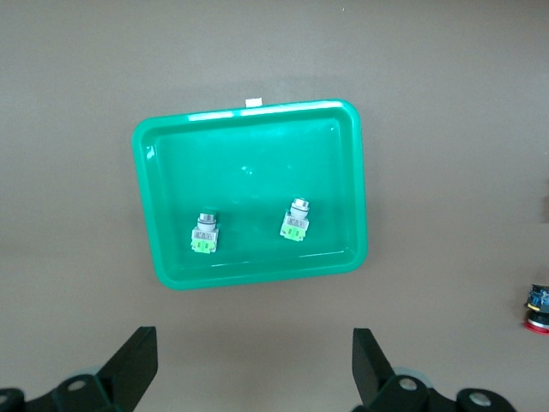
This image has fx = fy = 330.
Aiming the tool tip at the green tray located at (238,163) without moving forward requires 2 inches to the left and 4 inches up.
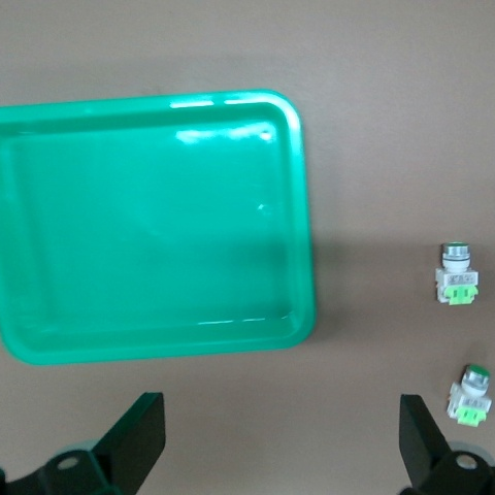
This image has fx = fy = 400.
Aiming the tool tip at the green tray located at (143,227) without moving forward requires 7 inches to the left and 3 inches up.
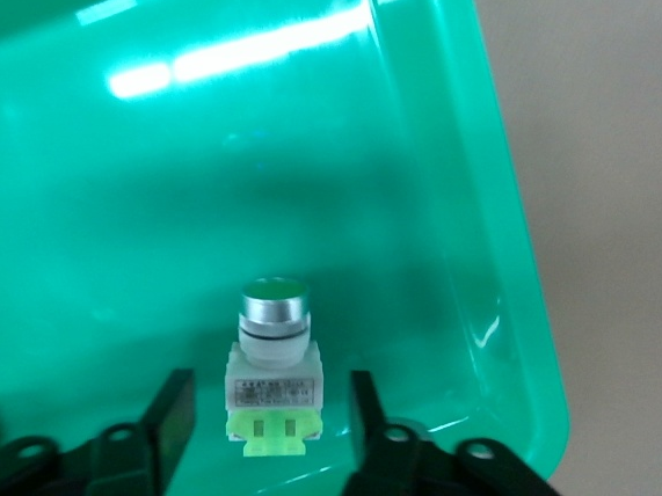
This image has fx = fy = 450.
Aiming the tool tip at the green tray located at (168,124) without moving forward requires 2 inches to the left and 4 inches up.
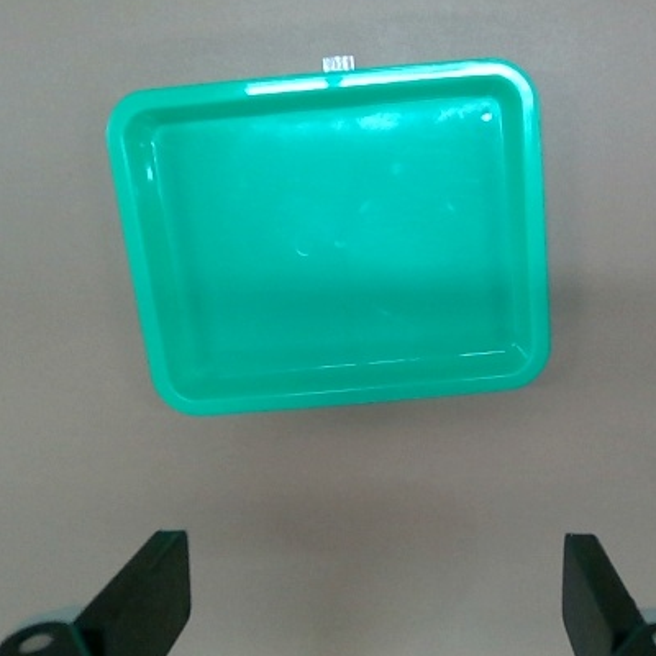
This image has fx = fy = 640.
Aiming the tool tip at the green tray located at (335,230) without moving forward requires 2 inches to the left and 4 inches up.
